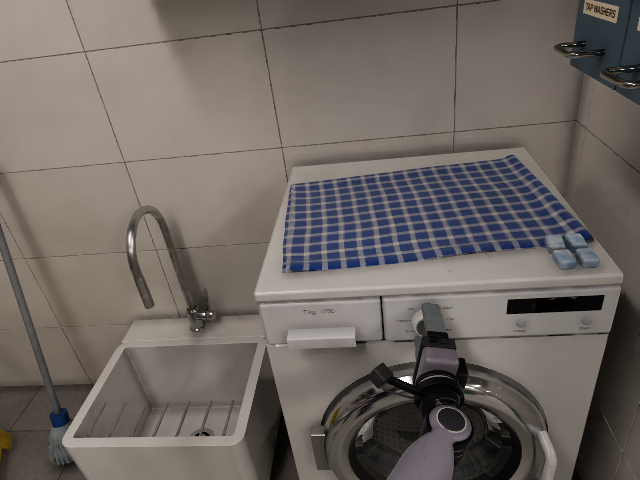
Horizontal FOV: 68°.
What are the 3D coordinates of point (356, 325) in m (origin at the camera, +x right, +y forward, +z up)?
(0.064, 0.838, -0.150)

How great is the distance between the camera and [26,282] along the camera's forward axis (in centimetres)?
161.7

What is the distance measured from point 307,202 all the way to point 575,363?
619 mm

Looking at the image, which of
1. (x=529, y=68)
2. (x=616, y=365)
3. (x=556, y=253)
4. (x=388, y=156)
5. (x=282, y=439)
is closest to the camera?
(x=556, y=253)

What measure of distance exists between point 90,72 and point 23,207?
0.515 metres

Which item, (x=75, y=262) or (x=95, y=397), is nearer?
(x=95, y=397)

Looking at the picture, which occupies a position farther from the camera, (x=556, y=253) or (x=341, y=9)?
(x=341, y=9)

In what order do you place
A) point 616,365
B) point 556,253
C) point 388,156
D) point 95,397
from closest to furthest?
point 556,253 → point 616,365 → point 388,156 → point 95,397

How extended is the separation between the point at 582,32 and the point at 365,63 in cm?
58.3

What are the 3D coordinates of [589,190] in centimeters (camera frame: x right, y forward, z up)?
(65.0, 114.8, 11.9)

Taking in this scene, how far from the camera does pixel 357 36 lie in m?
1.131

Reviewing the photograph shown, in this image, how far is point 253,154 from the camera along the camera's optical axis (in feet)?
4.295

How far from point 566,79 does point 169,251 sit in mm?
1158

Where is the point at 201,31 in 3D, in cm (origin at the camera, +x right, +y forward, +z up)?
(-28.6, 115.1, 50.4)

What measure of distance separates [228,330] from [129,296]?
0.368m

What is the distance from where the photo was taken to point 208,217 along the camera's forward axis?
1427mm

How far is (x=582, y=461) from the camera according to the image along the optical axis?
130.1cm

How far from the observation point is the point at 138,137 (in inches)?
51.49

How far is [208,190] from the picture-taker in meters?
1.379

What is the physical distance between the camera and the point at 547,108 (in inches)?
46.69

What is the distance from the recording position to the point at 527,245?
2.727 ft

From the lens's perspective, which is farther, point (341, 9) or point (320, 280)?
point (341, 9)

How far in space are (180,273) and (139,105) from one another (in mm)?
505
